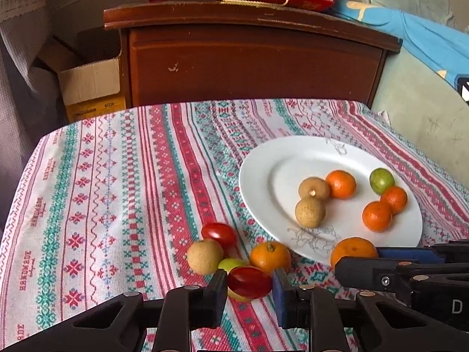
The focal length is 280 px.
**Where along the depth axis is the red cherry tomato located at 248,281, counting from the camera? Use cm.**
Around 14.2 cm.

**To grasp the brown fruit located at 310,212, what opening width is needed? Use cm.**
Just about 2.6 cm.

**What's the camera's distance to the plate? Use cm.**
29.9 cm from the camera.

**How much distance separates the camera from the brown fruit located at 310,212? Use cm.**
The depth is 23.5 cm.

